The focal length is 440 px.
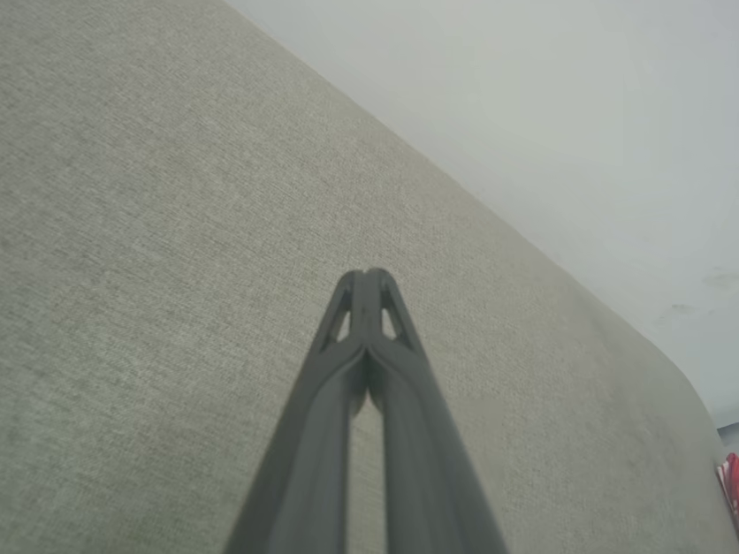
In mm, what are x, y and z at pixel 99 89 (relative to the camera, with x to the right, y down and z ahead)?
(-147, -102, 233)

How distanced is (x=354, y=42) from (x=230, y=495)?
555mm

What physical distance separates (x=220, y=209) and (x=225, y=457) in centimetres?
12.5

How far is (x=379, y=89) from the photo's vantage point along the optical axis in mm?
599

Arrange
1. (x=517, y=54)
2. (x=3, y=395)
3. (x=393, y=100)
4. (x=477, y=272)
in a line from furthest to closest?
(x=393, y=100) → (x=517, y=54) → (x=477, y=272) → (x=3, y=395)

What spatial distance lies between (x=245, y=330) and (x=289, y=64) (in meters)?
0.284

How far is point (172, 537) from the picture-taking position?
15.8 cm

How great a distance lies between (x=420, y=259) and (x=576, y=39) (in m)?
0.417

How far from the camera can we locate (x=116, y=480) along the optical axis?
15.6 cm

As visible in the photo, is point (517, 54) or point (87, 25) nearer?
point (87, 25)

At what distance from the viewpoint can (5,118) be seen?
19.3 centimetres

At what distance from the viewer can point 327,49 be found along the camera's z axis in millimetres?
572

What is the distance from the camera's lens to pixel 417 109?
23.99 inches

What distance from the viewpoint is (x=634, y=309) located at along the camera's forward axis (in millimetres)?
838

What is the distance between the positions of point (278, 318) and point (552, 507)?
20.8 centimetres

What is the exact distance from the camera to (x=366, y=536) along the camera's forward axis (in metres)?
0.197

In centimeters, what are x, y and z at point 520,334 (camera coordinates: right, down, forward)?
(12.3, 4.6, 35.3)

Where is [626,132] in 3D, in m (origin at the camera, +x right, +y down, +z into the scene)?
(0.370, -0.209, 0.595)

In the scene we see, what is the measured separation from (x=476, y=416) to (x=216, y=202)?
199 millimetres

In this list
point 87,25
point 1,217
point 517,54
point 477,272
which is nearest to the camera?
point 1,217

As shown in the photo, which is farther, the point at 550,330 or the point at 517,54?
the point at 517,54

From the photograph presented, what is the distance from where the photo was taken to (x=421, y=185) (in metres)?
0.399

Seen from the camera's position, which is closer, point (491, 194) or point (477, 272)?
point (477, 272)
